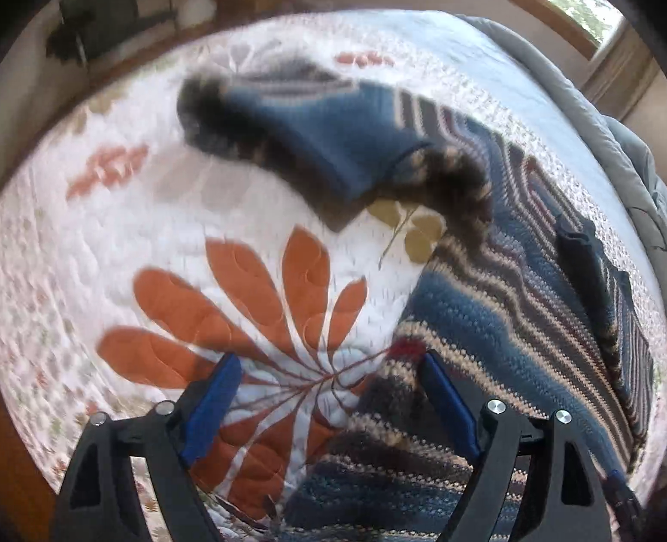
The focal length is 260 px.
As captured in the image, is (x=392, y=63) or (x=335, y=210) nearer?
(x=335, y=210)

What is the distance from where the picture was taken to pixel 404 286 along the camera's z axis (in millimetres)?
151

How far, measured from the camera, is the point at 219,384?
8.7 cm

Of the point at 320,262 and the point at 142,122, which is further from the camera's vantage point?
the point at 142,122

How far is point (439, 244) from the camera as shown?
6.46 inches

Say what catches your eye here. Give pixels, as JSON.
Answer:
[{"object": "quilted bed", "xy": [93, 246]}]

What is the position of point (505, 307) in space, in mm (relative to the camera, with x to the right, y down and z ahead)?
(107, 21, 139)

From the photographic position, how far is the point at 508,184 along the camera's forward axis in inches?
7.65

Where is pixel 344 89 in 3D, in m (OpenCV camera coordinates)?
(0.010, -0.158, 0.190)

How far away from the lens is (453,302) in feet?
0.448

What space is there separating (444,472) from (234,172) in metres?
0.217

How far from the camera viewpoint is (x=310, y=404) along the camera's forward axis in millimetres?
115

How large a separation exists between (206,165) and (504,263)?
8.46 inches

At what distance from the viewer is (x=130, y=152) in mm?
154

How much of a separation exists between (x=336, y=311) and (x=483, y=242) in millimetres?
111

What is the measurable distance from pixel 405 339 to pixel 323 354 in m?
0.042

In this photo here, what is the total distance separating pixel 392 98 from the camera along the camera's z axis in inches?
8.20

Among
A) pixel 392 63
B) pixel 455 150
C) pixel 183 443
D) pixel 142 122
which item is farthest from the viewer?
pixel 392 63
